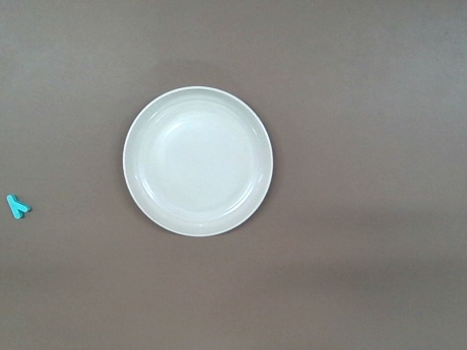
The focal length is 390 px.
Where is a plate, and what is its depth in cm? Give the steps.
Location: (197, 159)
Endpoints: (123, 161), (272, 161)
Span in the image = 272 − 123 = 149 px
Physical span ≈ 19.7 cm
Distance from the camera = focal length × physical span / span in the image = 390 × 19.7 / 149 = 51.6 cm
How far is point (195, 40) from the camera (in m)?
0.505
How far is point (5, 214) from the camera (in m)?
0.556
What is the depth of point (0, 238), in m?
0.565
